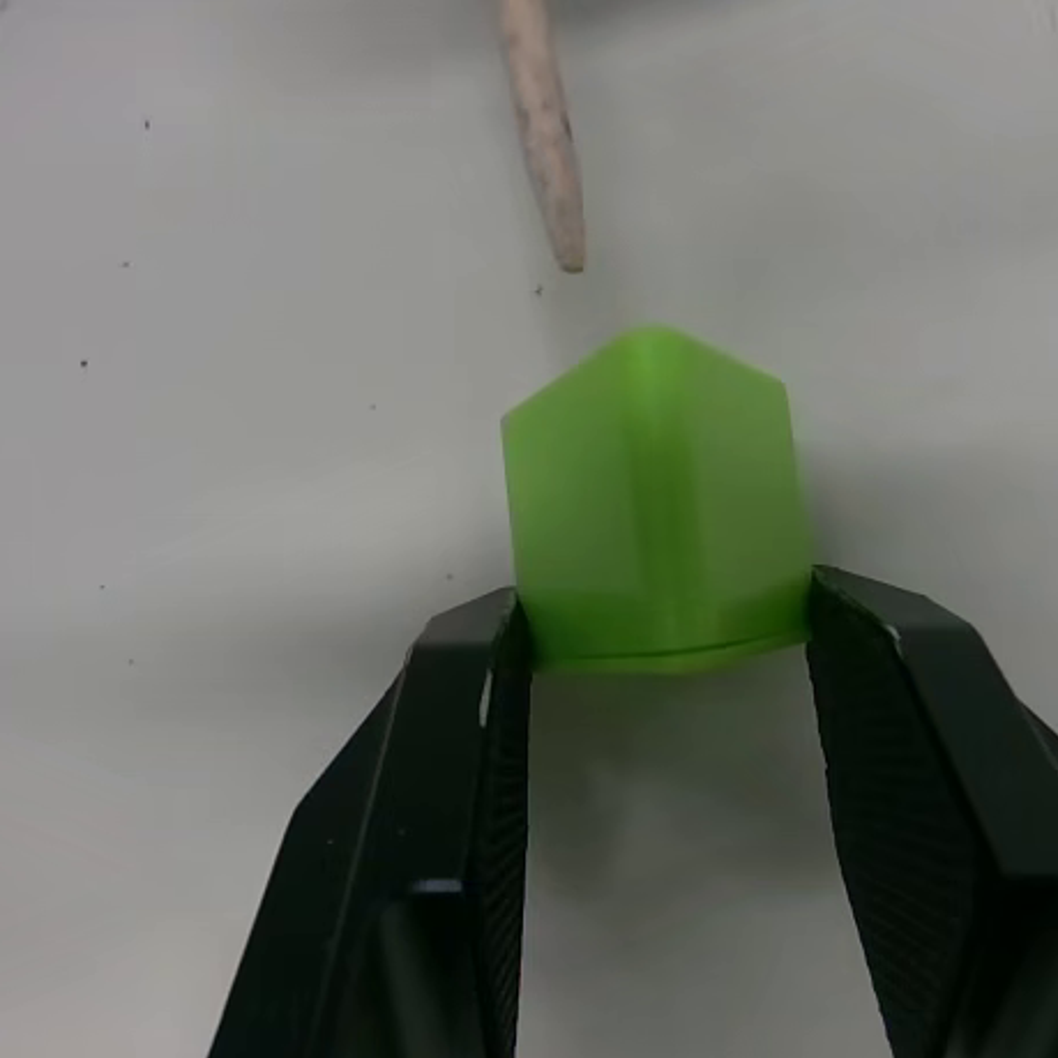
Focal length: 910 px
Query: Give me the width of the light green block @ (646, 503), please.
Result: Approximately 3.0 centimetres.
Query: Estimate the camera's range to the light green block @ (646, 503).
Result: Approximately 7.8 centimetres.
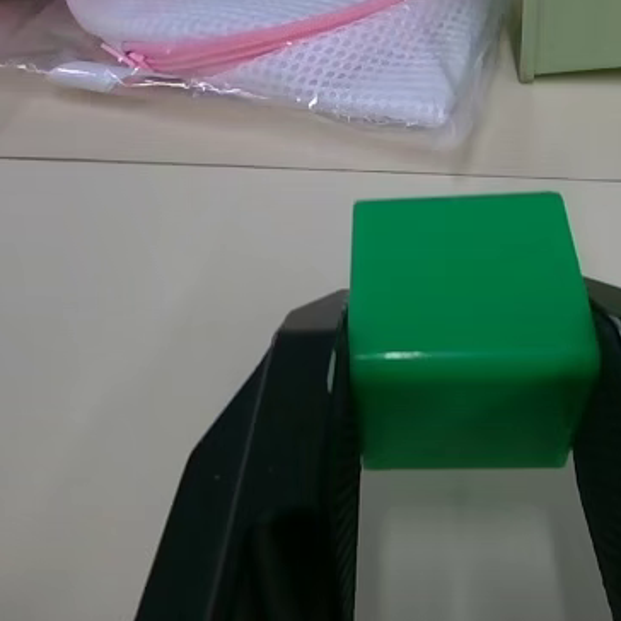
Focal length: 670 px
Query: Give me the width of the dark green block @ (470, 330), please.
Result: Approximately 2.7 centimetres.
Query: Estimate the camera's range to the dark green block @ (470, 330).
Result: Approximately 7.5 centimetres.
